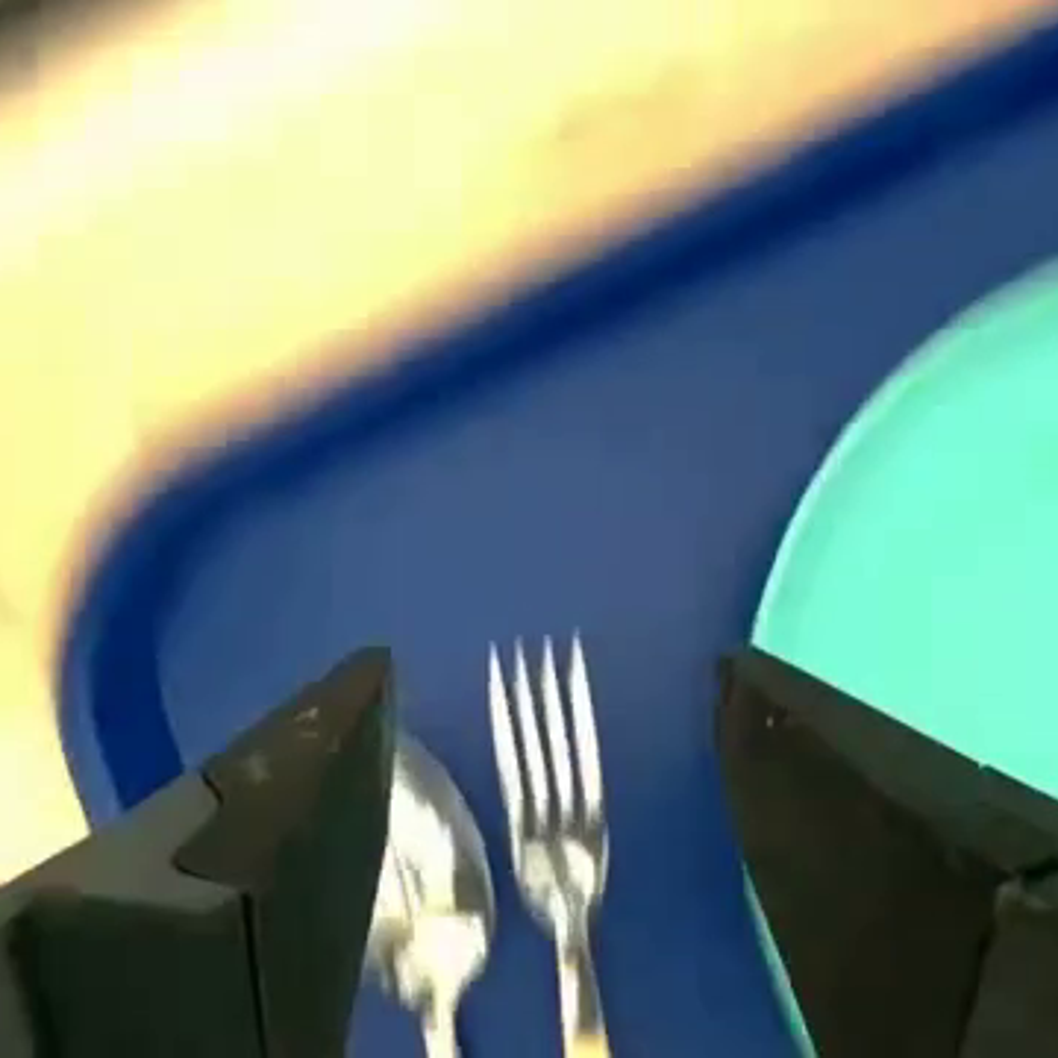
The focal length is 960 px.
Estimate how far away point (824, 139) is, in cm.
25.6
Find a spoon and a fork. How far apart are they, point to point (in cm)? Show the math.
Spoon: at (424, 865), depth ~ 23.2 cm
Fork: at (545, 771), depth ~ 24.3 cm
Offset in the image plane ~ 3.7 cm
Depth offset = 24.3 - 23.2 = 1.1 cm
Distance = sqrt(offset in the image plane**2 + depth offset**2) = sqrt(3.7**2 + 1.1**2) = 3.9 cm
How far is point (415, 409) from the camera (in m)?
0.26
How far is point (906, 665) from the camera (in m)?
0.24
